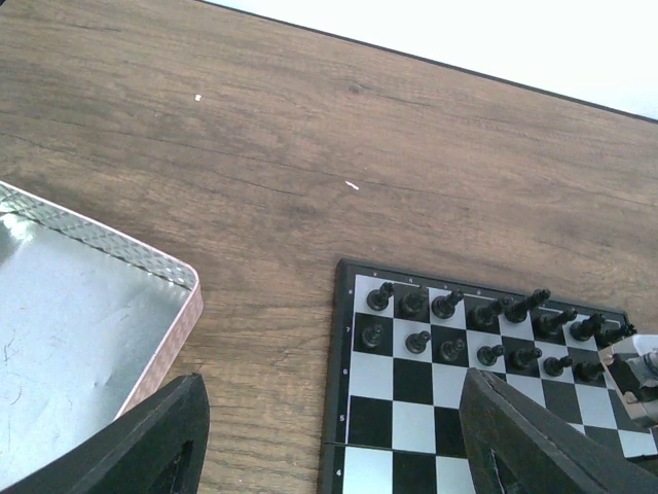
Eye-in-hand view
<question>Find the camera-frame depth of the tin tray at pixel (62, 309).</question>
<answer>11.1 inches</answer>
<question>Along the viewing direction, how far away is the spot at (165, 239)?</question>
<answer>12.9 inches</answer>
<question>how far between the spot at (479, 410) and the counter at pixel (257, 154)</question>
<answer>13.8 inches</answer>
